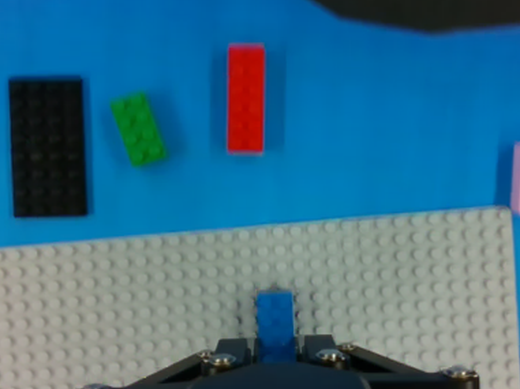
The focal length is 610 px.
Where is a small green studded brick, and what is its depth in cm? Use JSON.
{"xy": [135, 122], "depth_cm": 27.4}
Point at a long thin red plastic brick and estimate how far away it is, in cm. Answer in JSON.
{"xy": [244, 53], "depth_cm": 27.5}
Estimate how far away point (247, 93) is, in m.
0.28
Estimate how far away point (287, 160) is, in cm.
28.5
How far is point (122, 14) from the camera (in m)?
0.28
